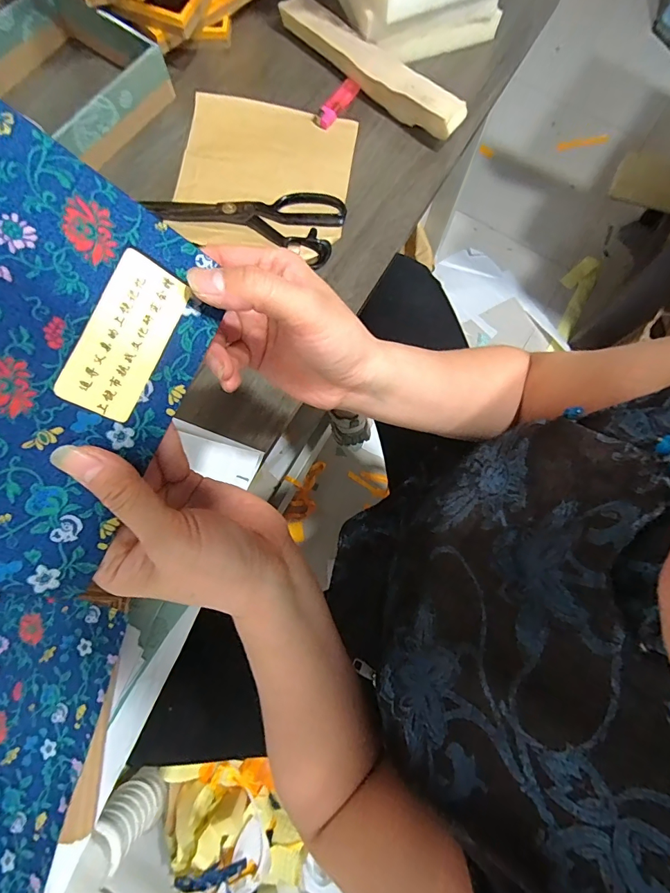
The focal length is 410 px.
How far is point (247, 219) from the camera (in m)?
0.479
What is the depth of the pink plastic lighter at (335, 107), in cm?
52.9
